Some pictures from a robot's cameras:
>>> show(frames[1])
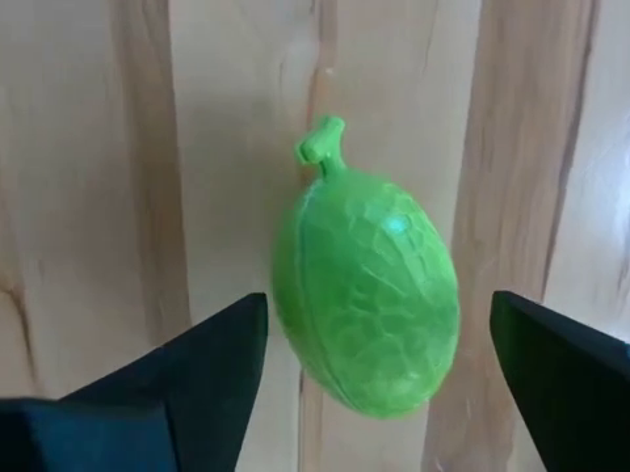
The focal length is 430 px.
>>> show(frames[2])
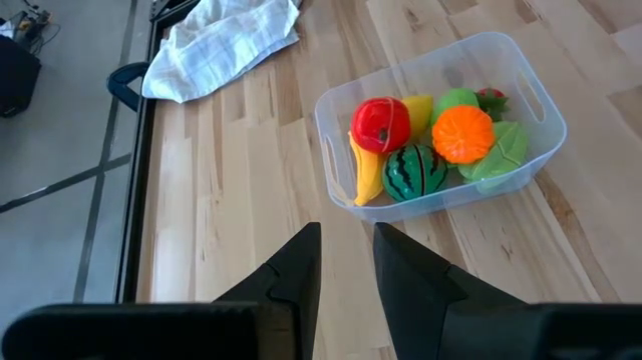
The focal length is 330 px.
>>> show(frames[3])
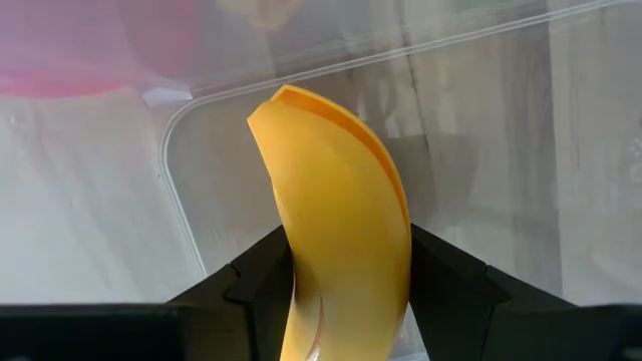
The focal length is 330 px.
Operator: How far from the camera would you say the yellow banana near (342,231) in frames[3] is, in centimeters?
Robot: about 8.1 cm
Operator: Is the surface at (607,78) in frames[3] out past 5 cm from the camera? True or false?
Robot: true
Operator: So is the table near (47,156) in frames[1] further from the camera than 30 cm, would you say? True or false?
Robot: false
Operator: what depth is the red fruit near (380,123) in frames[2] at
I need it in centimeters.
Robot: about 31.3 cm
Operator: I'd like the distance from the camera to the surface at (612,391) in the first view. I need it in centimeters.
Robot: about 6.2 cm
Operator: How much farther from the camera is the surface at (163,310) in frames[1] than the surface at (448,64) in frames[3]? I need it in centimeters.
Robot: 3.4 cm
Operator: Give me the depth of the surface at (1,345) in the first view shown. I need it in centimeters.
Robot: about 13.0 cm
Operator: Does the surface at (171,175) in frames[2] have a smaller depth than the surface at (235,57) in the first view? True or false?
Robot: false
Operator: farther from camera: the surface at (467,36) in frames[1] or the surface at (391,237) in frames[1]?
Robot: the surface at (467,36) in frames[1]
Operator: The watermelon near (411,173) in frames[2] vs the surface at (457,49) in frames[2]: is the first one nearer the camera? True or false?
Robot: true
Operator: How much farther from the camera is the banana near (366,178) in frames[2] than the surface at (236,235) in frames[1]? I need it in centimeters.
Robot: 20.7 cm
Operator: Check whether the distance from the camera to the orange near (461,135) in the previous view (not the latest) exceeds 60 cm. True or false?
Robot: false
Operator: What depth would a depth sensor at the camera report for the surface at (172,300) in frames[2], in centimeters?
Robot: about 40.0 cm
